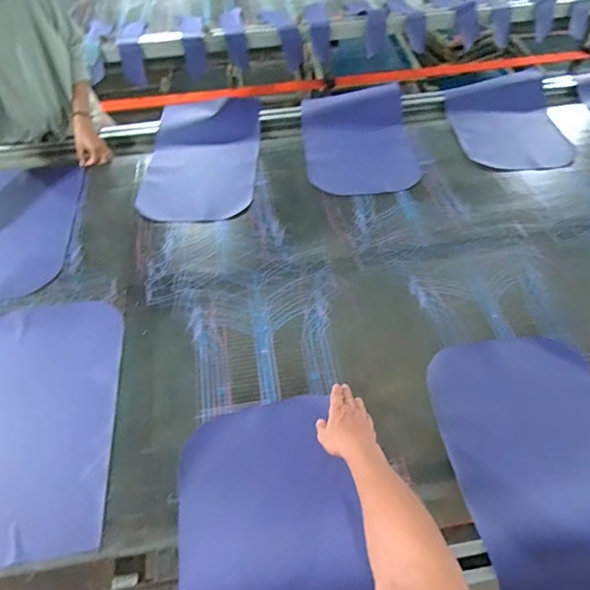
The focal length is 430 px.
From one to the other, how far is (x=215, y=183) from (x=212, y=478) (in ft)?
2.77

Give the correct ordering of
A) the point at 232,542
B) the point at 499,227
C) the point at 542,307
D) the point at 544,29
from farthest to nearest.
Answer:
1. the point at 544,29
2. the point at 499,227
3. the point at 542,307
4. the point at 232,542

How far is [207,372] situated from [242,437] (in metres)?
0.16

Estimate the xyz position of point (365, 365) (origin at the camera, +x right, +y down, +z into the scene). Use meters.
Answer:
(0.147, 0.147, 0.899)

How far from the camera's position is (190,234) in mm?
1155

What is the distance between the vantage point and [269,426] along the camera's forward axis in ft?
2.62

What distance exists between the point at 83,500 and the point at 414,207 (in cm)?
100.2

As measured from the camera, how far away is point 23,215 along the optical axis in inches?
48.52

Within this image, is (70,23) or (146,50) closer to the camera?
(70,23)

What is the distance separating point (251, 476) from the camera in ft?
2.38

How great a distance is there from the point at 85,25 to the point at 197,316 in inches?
84.55

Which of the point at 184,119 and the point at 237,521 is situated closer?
the point at 237,521

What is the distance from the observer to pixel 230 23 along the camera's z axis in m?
2.07

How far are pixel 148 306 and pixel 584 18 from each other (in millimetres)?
2437

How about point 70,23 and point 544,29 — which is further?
point 544,29

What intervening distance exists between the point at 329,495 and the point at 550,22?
8.140ft

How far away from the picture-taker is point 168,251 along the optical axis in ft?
3.64

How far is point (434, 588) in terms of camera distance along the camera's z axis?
1.124 ft

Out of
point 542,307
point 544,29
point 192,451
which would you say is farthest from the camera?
point 544,29

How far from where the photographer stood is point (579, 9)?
2.06 m

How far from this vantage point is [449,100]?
1.51m

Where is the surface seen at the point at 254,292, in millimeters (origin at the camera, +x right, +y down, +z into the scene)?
(-94, -5, 1012)

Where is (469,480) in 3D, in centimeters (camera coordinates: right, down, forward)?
(28.7, 30.6, 71.3)
